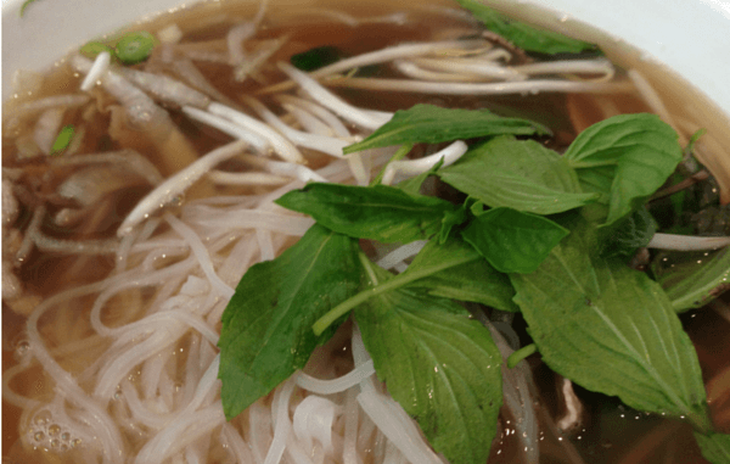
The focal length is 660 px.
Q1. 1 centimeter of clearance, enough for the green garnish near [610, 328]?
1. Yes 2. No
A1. 2

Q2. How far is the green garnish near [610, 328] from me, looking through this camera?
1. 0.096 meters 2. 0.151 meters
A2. 2

